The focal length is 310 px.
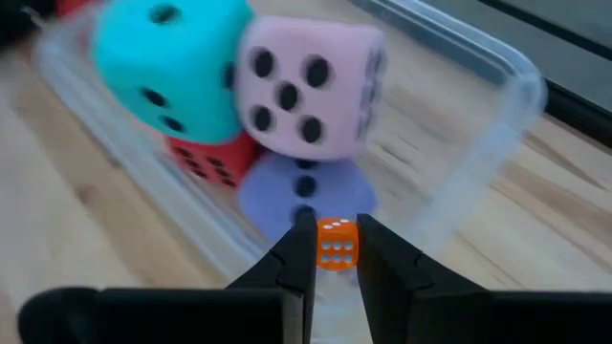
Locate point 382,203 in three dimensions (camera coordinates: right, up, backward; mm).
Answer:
(71, -29, -294)

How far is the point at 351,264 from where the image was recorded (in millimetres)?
99

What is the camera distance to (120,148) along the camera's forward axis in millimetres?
337

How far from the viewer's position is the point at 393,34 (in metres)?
0.39

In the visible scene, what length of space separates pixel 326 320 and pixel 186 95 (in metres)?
0.20

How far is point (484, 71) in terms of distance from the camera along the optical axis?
35.0cm

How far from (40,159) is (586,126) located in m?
0.57

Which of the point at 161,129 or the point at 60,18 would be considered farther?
the point at 60,18

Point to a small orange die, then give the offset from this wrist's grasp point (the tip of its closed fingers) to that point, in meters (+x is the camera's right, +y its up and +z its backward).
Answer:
(336, 243), offset (-0.001, -0.004, 0.012)

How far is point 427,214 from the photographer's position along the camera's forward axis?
0.29m

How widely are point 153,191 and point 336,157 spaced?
210 mm

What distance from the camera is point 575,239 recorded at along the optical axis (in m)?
0.27

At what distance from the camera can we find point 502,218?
0.28 meters

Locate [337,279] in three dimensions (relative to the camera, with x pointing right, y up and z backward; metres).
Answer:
(0.026, -0.091, -0.266)

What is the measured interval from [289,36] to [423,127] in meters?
0.21

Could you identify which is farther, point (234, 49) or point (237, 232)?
point (237, 232)

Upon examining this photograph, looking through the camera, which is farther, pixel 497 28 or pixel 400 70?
pixel 497 28

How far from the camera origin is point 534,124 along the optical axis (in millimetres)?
322
